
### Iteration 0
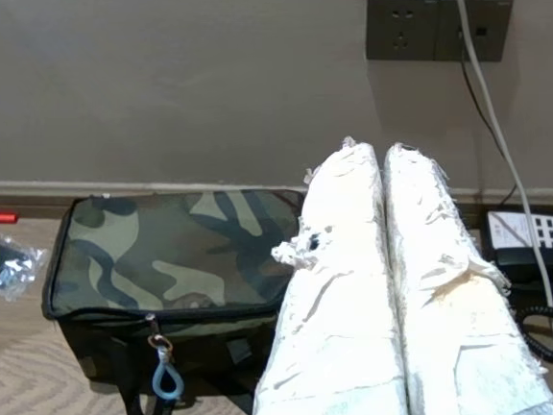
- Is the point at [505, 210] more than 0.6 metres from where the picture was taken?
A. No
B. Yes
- B

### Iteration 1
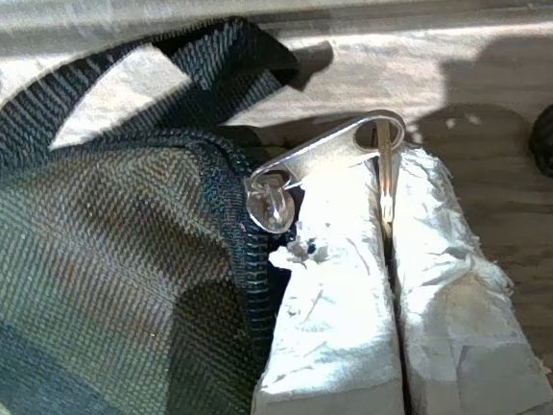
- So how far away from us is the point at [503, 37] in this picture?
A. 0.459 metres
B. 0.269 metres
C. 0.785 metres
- B
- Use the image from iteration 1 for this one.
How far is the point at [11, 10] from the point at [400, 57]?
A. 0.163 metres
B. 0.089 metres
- A
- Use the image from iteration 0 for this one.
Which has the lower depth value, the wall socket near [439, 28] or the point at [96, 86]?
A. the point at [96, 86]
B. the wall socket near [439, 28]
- B
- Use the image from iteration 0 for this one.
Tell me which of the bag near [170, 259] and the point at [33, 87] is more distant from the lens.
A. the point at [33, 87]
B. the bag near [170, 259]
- A
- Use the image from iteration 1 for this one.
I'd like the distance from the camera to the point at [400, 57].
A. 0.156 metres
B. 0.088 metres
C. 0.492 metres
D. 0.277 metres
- D
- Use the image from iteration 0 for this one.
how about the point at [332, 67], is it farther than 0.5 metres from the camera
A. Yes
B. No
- A
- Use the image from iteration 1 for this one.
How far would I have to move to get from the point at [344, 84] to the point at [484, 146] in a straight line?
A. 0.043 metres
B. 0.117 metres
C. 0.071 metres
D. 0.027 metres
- C
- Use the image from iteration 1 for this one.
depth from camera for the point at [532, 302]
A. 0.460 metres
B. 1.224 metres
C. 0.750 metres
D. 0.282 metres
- D
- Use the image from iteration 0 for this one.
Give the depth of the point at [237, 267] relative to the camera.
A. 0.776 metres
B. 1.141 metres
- A
